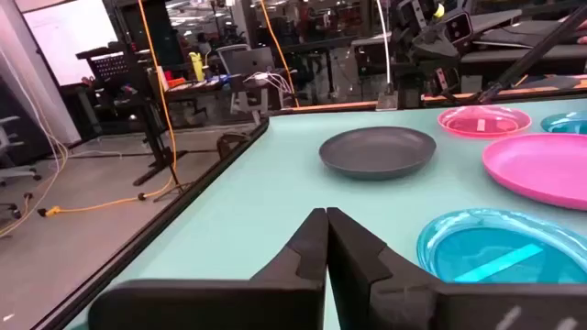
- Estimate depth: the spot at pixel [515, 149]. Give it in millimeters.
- 457 millimeters
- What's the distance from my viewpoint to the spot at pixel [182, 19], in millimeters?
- 3634 millimeters
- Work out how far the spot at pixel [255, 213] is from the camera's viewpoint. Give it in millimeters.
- 440 millimeters
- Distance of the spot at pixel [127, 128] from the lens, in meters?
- 4.574 meters
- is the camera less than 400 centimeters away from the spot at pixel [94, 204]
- yes
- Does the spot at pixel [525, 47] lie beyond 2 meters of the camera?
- no
